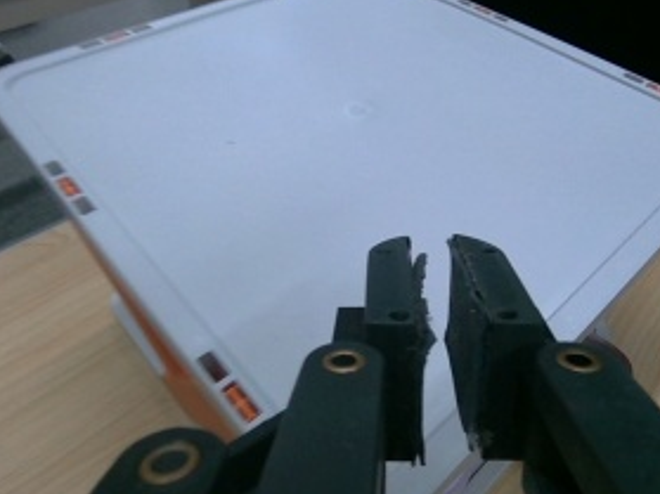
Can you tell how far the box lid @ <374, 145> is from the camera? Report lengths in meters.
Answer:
0.210 m
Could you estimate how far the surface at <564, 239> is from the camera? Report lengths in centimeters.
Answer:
17.2 cm
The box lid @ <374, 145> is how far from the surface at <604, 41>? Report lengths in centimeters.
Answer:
78.3 cm
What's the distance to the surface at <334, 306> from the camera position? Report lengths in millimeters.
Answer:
157 mm
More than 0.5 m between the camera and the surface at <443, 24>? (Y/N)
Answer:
N
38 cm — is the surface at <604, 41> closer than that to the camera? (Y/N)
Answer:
N
